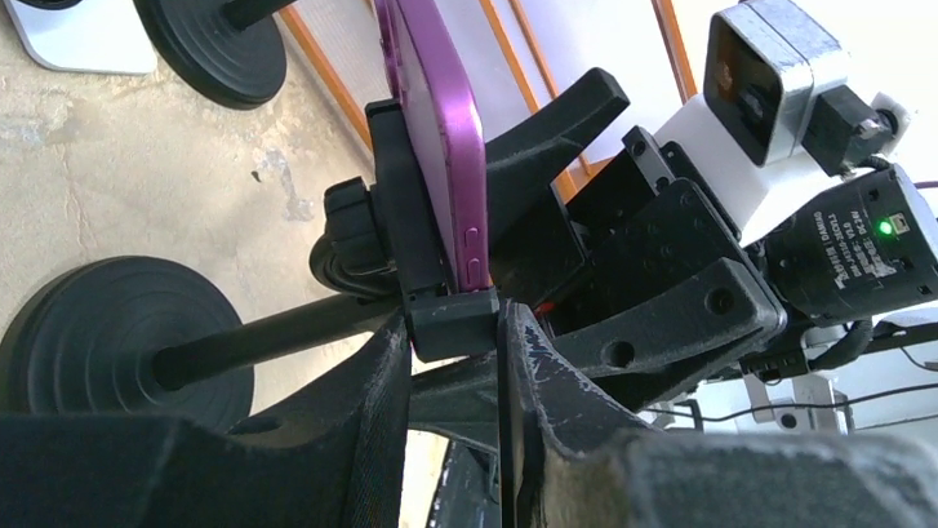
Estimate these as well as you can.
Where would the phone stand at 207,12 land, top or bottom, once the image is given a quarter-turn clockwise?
Top

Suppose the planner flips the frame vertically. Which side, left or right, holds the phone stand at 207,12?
Left

